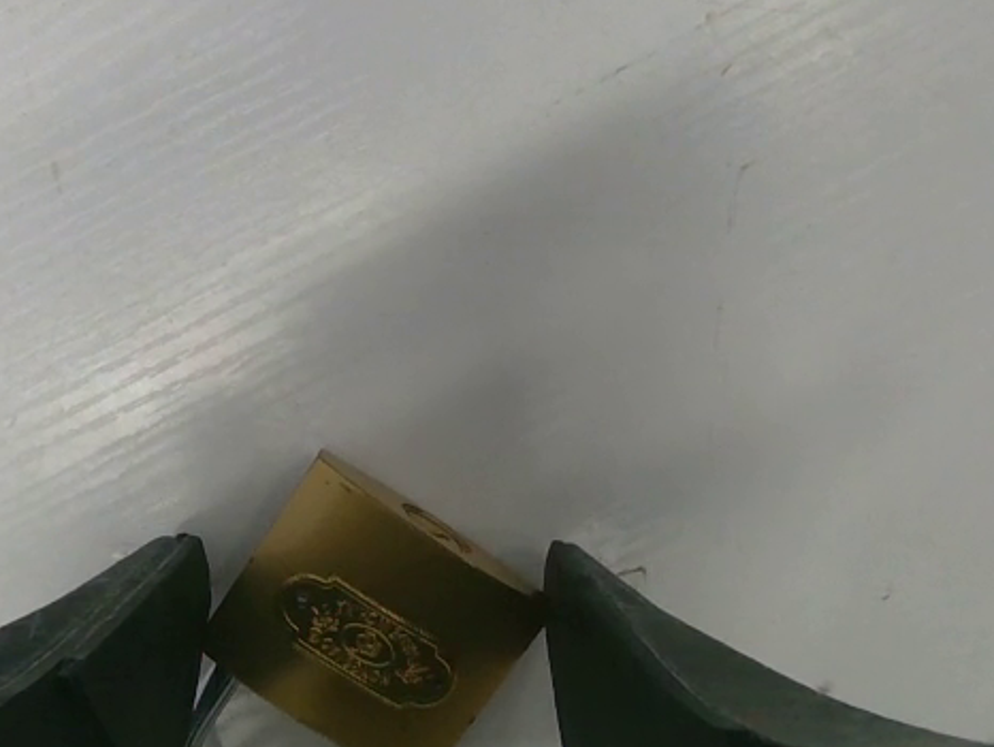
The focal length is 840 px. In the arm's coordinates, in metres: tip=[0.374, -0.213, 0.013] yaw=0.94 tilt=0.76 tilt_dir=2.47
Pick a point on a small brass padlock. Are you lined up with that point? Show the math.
Small brass padlock: pixel (365, 620)
Going straight down, the gripper lands at: (376, 553)
Error right in the image: about -0.001 m
Error up in the image: about -0.007 m
Image right, in the arm's axes = (cos(yaw), sin(yaw)) = (cos(0.94), sin(0.94)) = (0.590, 0.808)
Image up, in the arm's axes = (-sin(yaw), cos(yaw)) = (-0.808, 0.590)
Move = error right * image right + error up * image up = -0.001 * (0.590, 0.808) + (-0.007) * (-0.808, 0.590) = (0.005, -0.005) m
Goal = tip + move = (0.374, -0.213) + (0.005, -0.005) = (0.379, -0.218) m
Length of the move = sqrt(0.005^2 + (-0.005)^2) = 0.007 m
Lined up (within 0.02 m)? 0.007 < 0.02, so yes
